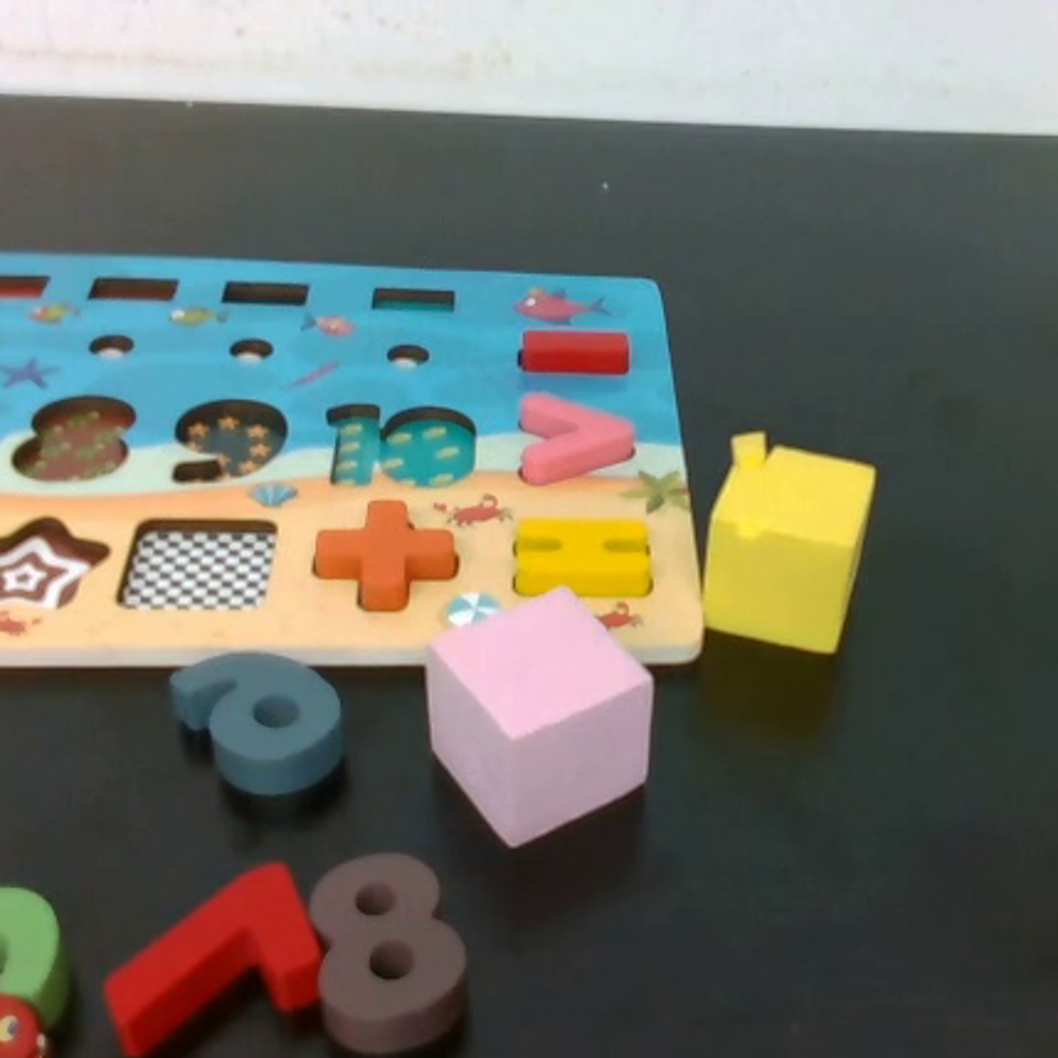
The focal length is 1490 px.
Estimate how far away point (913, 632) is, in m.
0.338
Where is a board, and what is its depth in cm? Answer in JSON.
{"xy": [154, 432], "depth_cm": 37.0}
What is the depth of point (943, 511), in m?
0.376
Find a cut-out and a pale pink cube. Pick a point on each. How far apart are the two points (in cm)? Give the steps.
Cut-out: pixel (186, 565), depth ≈ 33.1 cm
Pale pink cube: pixel (538, 696), depth ≈ 26.9 cm
Difference across the image ≈ 8.8 cm
Depth difference = 33.1 − 26.9 = 6.2 cm
Distance = √(difference across the image² + depth difference²) = √(8.8² + 6.2²) = 10.8 cm
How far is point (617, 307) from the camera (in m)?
0.440
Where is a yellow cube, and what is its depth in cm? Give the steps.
Location: (790, 516)
Edges: (762, 640), (805, 452)
Size in the image = √((805 − 762)² + (640 − 452)²) = 193 px
Actual size ≈ 4.4 cm
Depth = focal length × actual size ÷ size in the image = 1490 × 4.4 ÷ 193 = 34.0 cm
